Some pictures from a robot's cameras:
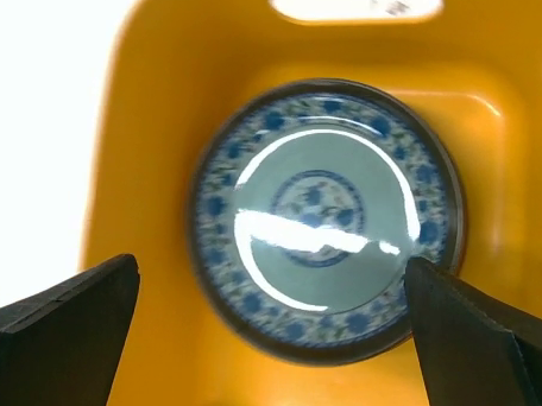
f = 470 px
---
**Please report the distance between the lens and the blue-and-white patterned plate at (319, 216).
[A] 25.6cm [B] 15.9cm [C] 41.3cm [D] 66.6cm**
[A] 25.6cm

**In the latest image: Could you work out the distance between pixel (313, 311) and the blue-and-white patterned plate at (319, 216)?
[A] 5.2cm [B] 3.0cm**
[A] 5.2cm

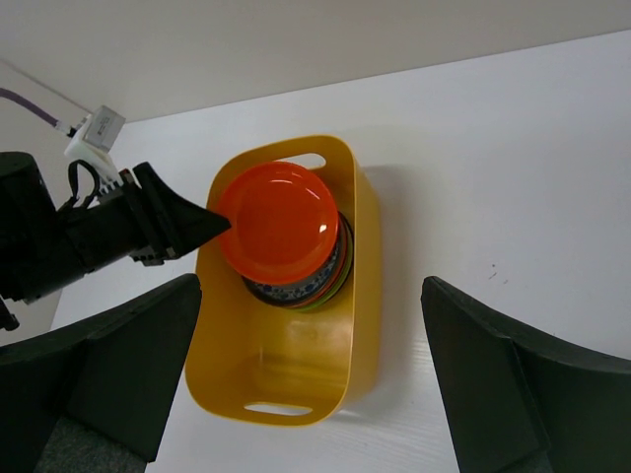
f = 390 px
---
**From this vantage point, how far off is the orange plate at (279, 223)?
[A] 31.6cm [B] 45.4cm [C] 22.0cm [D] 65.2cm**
[B] 45.4cm

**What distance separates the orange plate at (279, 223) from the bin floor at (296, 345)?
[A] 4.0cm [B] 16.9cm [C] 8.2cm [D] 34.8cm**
[B] 16.9cm

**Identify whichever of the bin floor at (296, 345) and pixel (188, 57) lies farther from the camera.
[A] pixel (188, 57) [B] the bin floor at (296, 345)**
[A] pixel (188, 57)

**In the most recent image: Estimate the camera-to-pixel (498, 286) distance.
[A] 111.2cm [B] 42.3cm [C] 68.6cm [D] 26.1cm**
[B] 42.3cm

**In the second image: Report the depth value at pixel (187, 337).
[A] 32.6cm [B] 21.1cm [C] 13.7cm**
[C] 13.7cm

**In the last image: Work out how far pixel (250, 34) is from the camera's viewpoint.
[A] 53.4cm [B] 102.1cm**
[A] 53.4cm

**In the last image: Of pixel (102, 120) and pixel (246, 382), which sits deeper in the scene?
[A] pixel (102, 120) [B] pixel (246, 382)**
[B] pixel (246, 382)

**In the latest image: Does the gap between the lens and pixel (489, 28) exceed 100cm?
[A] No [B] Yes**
[A] No

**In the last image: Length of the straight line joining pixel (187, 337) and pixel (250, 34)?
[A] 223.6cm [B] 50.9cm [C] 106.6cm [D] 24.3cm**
[B] 50.9cm

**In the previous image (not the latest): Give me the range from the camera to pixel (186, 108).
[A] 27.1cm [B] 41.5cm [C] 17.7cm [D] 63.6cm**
[A] 27.1cm

